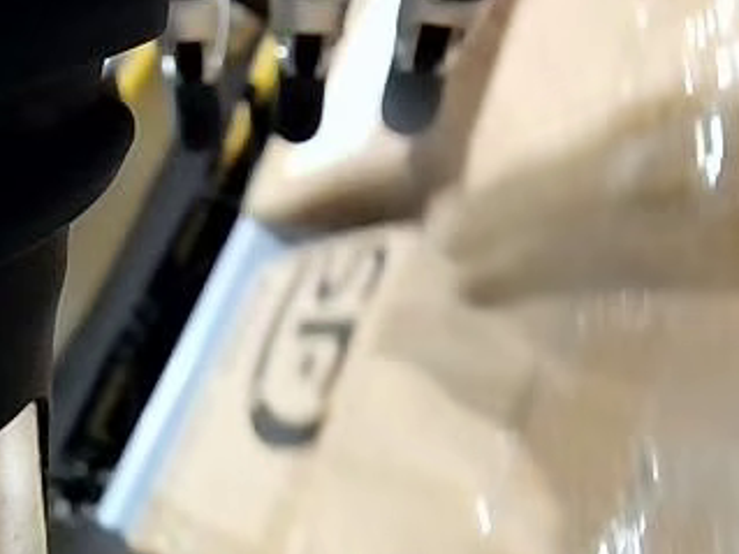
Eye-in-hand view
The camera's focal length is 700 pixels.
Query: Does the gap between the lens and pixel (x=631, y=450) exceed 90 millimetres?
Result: Yes.
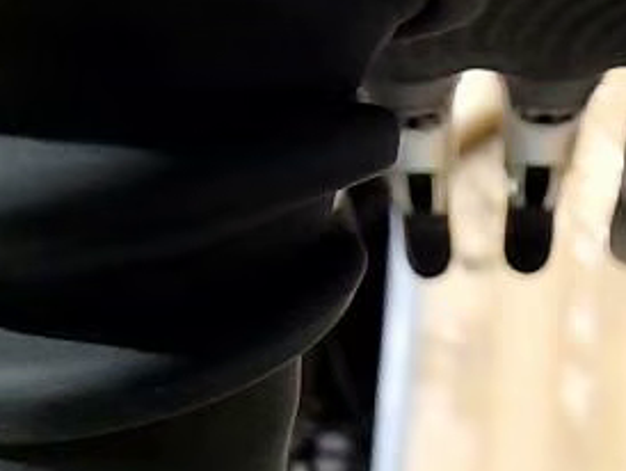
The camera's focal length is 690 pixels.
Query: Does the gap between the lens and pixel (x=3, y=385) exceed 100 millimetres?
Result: No.
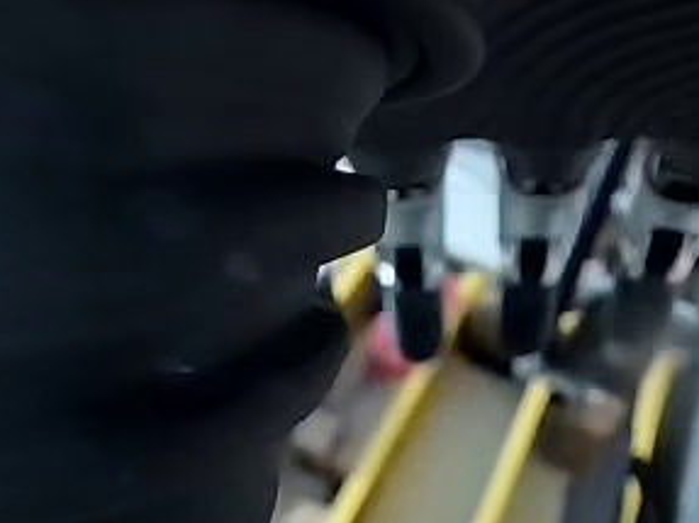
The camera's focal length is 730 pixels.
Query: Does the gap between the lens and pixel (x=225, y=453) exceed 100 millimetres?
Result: No.
